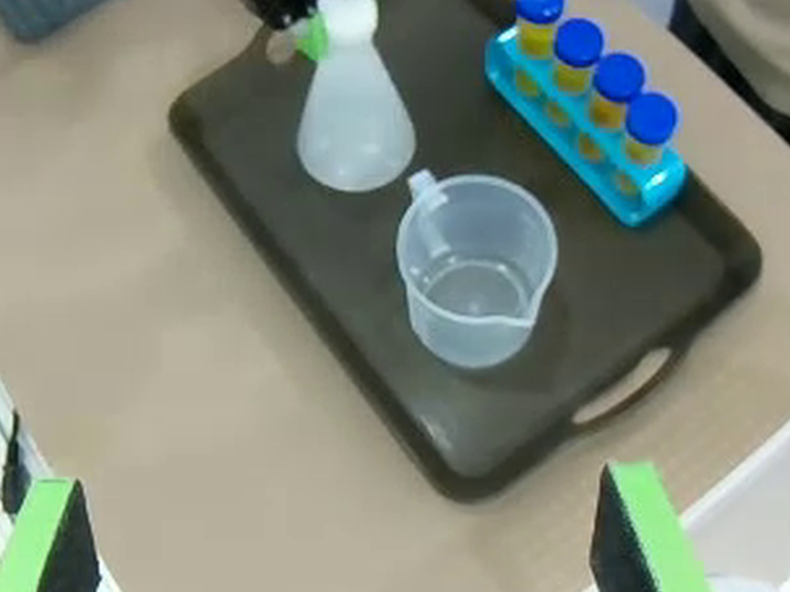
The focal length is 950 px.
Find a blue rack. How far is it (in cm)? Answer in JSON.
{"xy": [655, 181], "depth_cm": 62.5}
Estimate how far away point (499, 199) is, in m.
0.580
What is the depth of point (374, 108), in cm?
62.3
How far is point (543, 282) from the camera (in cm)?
54.6
